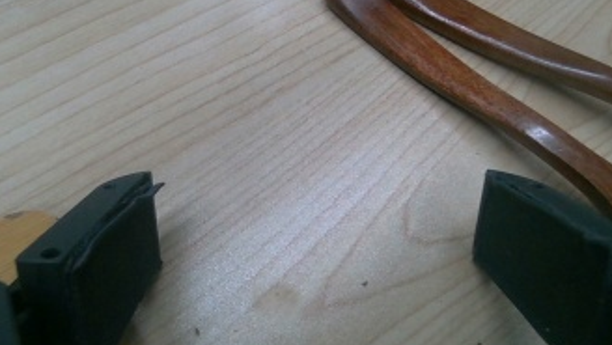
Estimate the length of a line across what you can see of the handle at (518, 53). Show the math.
Actual span ≈ 1.3 cm
Endpoints: (512, 66), (529, 31)
Span in pixels = sqrt((529 - 512)^2 + (66 - 31)^2) = 39 px
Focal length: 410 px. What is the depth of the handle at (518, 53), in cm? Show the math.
Depth = focal length * actual span / span in pixels = 410 * 1.3 / 39 = 13.7 cm
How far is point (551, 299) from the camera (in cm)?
6.8
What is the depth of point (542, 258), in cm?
6.9
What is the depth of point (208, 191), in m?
0.11
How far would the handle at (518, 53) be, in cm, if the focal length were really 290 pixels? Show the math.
Depth = focal length * actual span / span in pixels = 290 * 1.3 / 39 = 9.7 cm
